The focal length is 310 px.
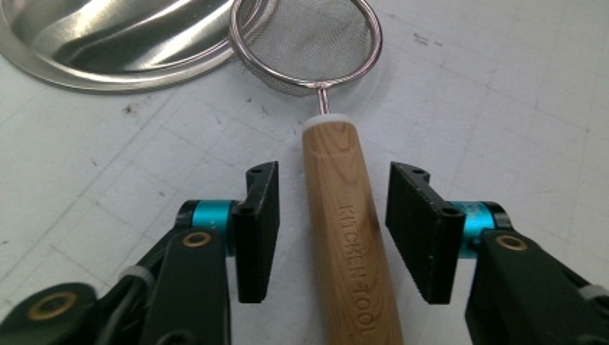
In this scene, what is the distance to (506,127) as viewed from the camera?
0.144 meters

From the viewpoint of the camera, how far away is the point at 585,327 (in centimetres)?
4.6

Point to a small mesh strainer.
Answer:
[305,45]

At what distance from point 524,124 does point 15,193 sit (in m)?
0.218

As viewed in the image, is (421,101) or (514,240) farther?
(421,101)

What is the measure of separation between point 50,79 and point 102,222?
7.4 centimetres

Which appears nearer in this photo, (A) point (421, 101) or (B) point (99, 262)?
(B) point (99, 262)

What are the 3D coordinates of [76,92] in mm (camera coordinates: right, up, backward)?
(-102, 36, -138)

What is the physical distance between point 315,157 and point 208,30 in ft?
0.299

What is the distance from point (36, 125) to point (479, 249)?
0.552ft

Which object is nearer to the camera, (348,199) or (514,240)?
(514,240)

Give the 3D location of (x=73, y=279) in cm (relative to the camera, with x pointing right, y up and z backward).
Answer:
(-8.0, -3.7, -10.7)

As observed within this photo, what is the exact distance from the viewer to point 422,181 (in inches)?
3.31

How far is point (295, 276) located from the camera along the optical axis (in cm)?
11.2

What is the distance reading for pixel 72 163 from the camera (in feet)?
0.409

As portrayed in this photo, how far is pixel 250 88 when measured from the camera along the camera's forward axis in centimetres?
14.5

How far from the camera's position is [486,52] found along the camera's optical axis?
163 millimetres

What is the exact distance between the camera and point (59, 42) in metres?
0.143
